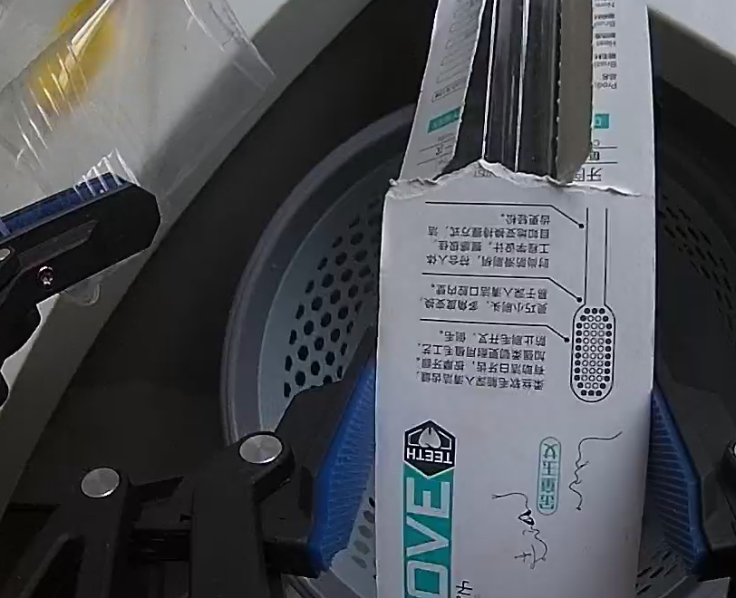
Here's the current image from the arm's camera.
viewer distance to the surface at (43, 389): 0.28 m.
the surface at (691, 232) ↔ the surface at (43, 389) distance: 0.35 m.
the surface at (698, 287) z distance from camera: 0.26 m.
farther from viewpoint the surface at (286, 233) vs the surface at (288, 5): The surface at (286, 233).
